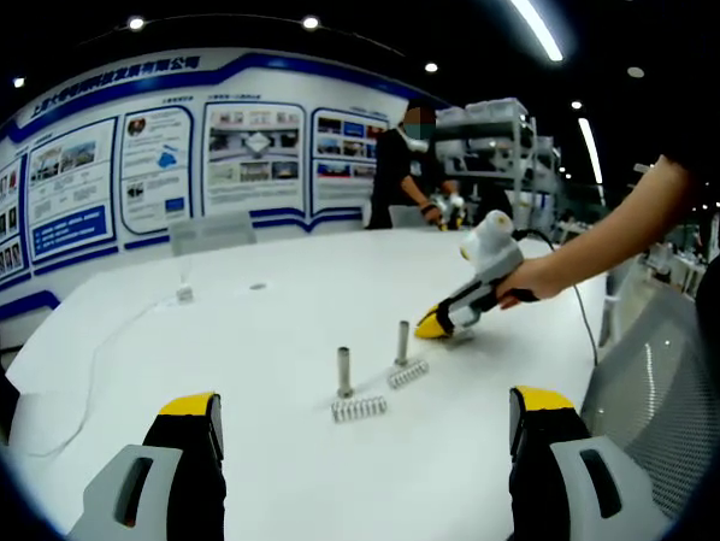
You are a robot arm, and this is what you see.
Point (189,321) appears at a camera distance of 38 cm.
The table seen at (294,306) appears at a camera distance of 45 cm.
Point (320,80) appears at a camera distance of 202 cm.
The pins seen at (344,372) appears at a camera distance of 23 cm.
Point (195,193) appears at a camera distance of 172 cm.
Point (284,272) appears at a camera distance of 65 cm.
